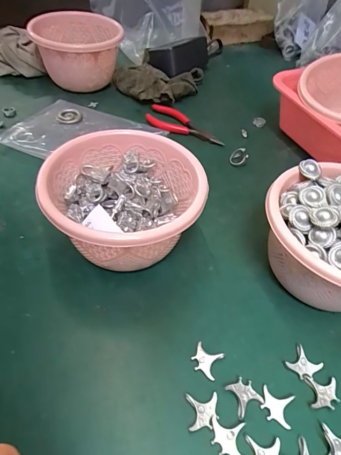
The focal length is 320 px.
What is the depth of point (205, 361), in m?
0.272
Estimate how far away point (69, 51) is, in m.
0.516
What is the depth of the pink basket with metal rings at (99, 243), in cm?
32.6
